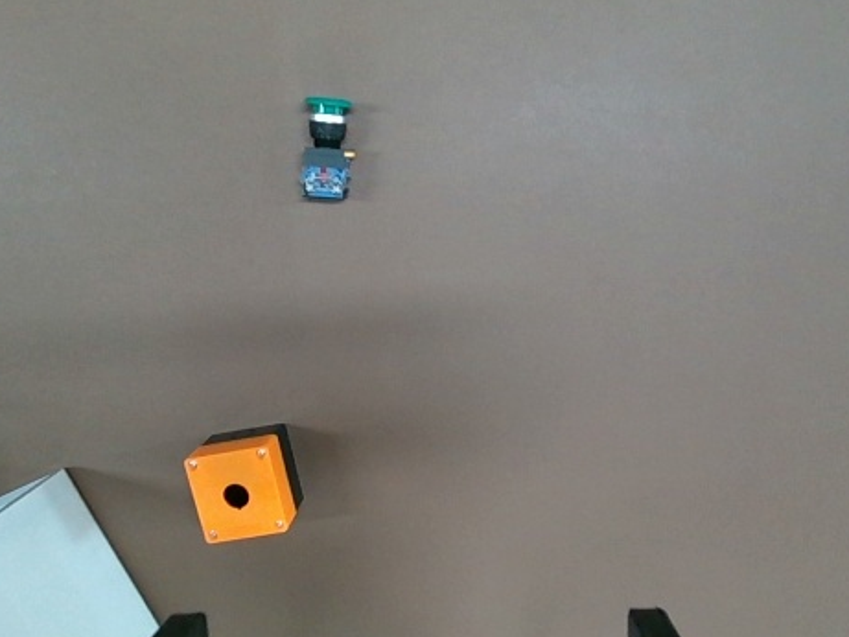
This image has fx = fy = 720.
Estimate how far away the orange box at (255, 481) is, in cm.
59.0
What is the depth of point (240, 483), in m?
0.589
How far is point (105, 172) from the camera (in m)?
0.594
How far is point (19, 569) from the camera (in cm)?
54.3
